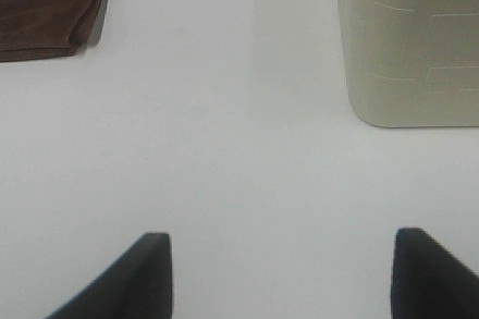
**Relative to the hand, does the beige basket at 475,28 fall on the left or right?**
I'm going with right.

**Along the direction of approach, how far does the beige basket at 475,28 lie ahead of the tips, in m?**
0.262 m ahead.

